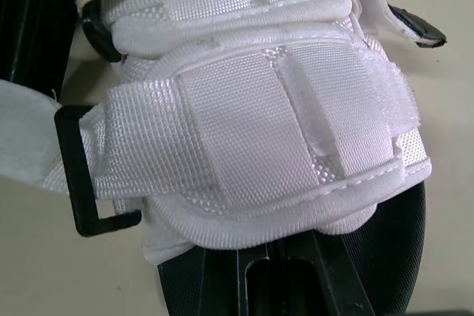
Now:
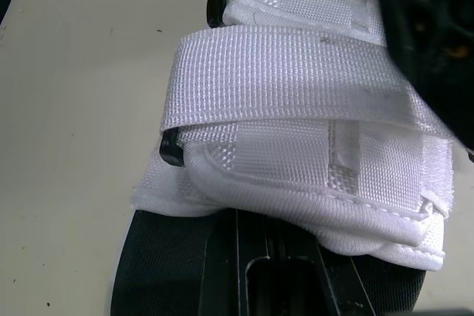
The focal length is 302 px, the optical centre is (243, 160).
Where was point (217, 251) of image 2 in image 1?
on the gripper
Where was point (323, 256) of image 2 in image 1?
on the gripper
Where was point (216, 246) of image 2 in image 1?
on the gripper
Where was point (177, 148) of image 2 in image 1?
moved
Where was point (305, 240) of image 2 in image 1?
on the gripper
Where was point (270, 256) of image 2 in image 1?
on the gripper
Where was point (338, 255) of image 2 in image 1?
on the gripper
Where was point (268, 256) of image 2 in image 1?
on the gripper
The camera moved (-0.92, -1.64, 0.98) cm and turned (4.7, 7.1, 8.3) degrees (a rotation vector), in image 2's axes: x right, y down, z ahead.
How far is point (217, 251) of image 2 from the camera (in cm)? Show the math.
Same point in image 1: it moves with the camera, so can't triangulate
Depth ≈ 6.7 cm
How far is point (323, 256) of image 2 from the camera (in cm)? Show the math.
Same point in image 1: it moves with the camera, so can't triangulate
Depth ≈ 6.5 cm
